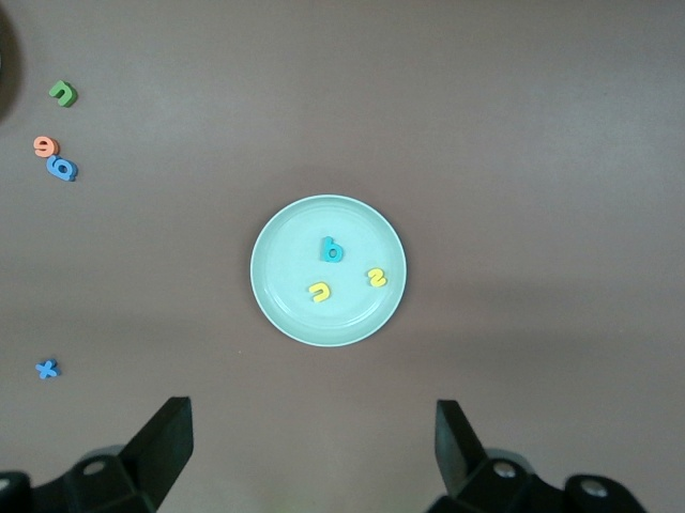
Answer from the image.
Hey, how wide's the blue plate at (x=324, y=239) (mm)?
199 millimeters.
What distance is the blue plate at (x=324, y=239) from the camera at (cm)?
54.0 centimeters.
